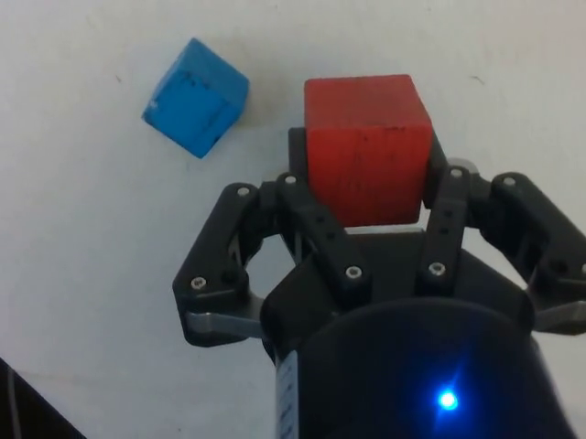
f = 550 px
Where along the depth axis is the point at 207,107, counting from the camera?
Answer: Depth: 14.4 in.
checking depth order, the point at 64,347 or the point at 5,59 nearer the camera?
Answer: The point at 5,59, I think.
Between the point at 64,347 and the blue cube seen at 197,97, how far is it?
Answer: Around 14.4 in, point to point.
